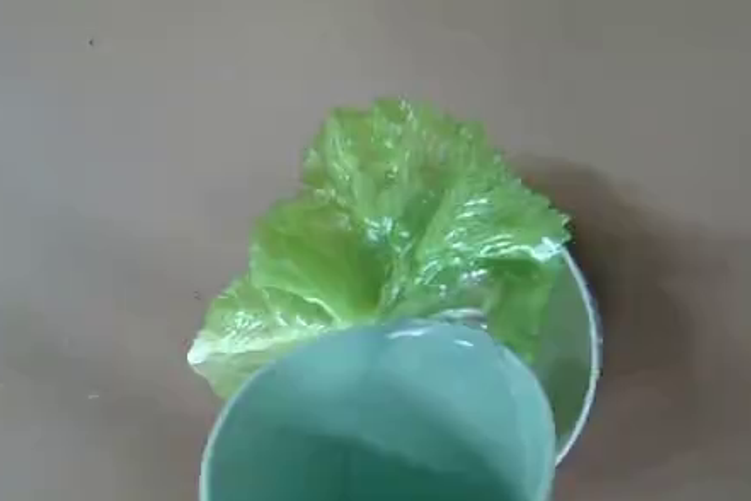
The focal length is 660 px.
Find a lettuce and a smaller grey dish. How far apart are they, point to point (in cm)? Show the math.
Lettuce: at (389, 236), depth ≈ 24.1 cm
Smaller grey dish: at (574, 362), depth ≈ 21.9 cm
Difference in the image plane ≈ 7.8 cm
Depth difference = 24.1 - 21.9 = 2.2 cm
Total distance = √(difference in the image plane² + depth difference²) = √(7.8² + 2.2²) = 8.1 cm
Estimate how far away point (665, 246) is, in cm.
24.5
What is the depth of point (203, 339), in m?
0.270
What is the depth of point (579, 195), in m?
0.260
